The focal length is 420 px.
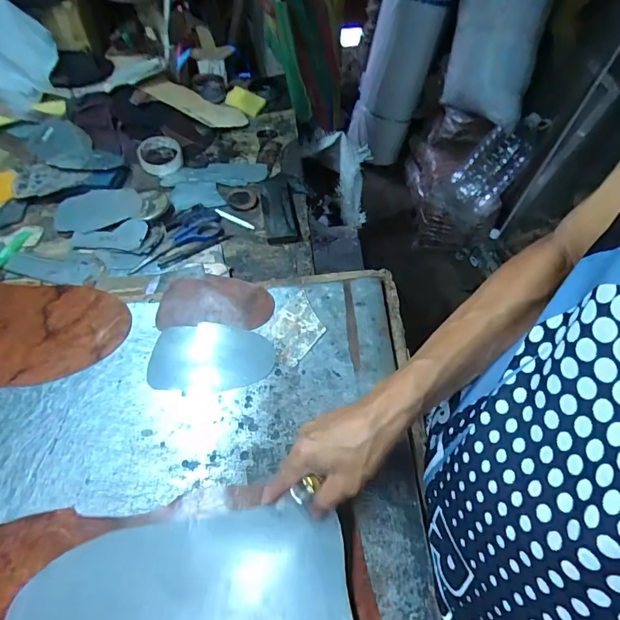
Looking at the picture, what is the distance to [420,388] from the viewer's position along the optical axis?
35.6 centimetres

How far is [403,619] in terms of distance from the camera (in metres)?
0.38

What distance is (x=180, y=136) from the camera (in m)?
0.91

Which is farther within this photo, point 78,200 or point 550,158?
point 550,158

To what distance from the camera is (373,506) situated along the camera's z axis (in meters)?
0.43

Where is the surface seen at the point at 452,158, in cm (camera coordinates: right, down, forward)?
(62.5, -66.7, 183.2)

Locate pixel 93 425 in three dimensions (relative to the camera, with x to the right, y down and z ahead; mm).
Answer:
(-263, 140, 505)

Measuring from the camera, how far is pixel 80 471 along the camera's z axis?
18.64 inches

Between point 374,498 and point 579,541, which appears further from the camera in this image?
point 374,498

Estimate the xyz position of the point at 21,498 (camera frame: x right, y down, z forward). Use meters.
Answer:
(-0.318, 0.208, 0.459)

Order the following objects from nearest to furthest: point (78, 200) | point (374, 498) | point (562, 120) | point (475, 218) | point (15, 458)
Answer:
point (374, 498)
point (15, 458)
point (78, 200)
point (562, 120)
point (475, 218)

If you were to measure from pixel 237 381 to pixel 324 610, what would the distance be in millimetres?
257

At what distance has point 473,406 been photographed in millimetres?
341

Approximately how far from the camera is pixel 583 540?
206 millimetres

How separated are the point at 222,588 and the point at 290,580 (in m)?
0.06

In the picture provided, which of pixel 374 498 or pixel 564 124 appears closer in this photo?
pixel 374 498

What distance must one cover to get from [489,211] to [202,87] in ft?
3.95

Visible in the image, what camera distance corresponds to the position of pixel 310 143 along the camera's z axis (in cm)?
108.6

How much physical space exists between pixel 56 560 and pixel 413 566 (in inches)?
13.88

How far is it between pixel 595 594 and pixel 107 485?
450mm

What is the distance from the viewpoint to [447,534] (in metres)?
0.33

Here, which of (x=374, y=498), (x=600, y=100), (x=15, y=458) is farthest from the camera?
(x=600, y=100)

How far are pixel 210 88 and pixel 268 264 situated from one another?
0.60 m
